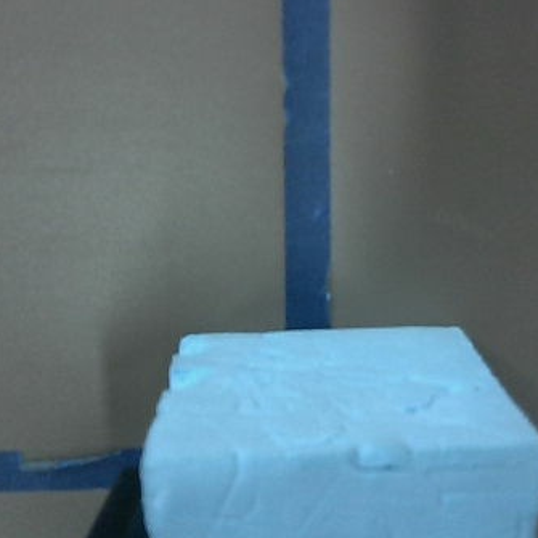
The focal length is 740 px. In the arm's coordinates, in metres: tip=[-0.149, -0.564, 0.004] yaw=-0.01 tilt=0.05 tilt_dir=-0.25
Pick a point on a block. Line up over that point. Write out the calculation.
Block: at (339, 466)
Where the gripper would land: (355, 463)
Gap right in the image ≈ -0.008 m
Gap up in the image ≈ 0.028 m
Image right, in the arm's axes = (cos(yaw), sin(yaw)) = (cos(-0.01), sin(-0.01)) = (1.000, -0.010)
Image up, in the arm's axes = (-sin(yaw), cos(yaw)) = (0.010, 1.000)
Move = gap right × image right + gap up × image up = -0.008 × (1.000, -0.010) + 0.028 × (0.010, 1.000) = (-0.008, 0.028) m
New position = tip + move = (-0.149, -0.564) + (-0.008, 0.028) = (-0.157, -0.536) m
Length of the move = √((-0.008)² + 0.028²) = 0.029 m
Already lined up (within 0.02 m)? 0.029 ≥ 0.02, so no
